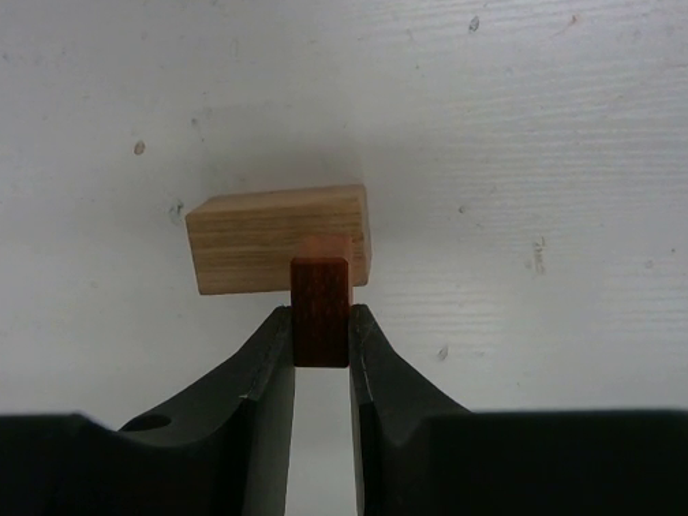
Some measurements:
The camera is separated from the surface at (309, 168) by 7.9 inches.
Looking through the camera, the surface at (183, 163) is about 8.0 inches away.
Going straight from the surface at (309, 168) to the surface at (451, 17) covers 2.8 inches.
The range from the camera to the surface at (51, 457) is 1.3 inches.
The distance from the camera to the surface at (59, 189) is 8.3 inches.
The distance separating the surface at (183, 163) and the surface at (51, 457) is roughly 7.2 inches.
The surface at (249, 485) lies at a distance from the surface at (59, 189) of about 7.3 inches.
